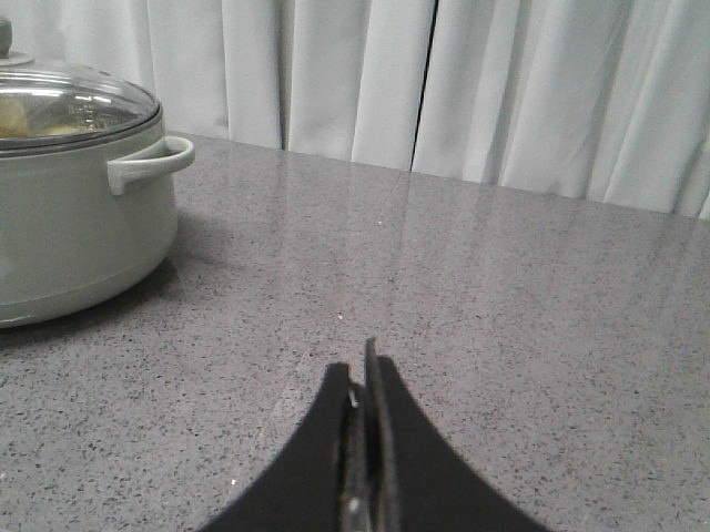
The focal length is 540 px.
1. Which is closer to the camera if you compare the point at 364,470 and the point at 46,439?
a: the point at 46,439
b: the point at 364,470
b: the point at 364,470
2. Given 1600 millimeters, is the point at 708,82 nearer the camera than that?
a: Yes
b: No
a: Yes
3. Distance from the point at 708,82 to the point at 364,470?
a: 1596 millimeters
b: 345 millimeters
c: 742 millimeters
c: 742 millimeters
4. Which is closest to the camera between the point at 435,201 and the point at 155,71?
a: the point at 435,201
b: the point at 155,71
a: the point at 435,201
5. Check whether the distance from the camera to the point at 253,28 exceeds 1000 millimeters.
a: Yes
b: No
b: No
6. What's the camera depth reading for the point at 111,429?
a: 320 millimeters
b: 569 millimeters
a: 320 millimeters
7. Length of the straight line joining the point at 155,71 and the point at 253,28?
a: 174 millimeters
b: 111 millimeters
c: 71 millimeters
a: 174 millimeters
